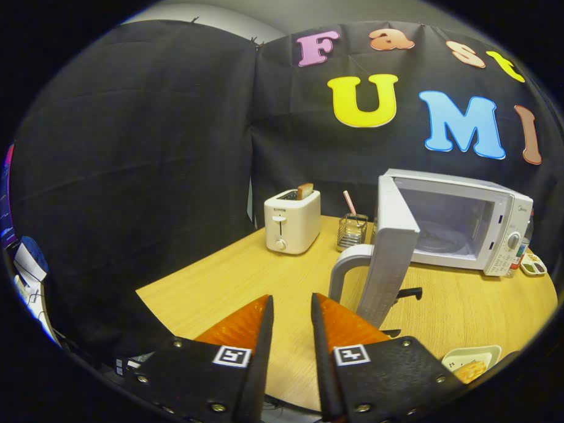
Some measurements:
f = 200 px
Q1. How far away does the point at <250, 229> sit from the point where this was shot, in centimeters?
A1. about 110.7 cm

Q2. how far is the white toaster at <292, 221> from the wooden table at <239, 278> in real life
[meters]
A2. about 0.220 m

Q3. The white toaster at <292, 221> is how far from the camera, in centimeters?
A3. about 51.5 cm

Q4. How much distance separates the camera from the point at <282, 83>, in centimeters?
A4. about 83.6 cm

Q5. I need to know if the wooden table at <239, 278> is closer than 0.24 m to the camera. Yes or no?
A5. no

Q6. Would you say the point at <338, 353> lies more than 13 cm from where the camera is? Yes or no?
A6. no

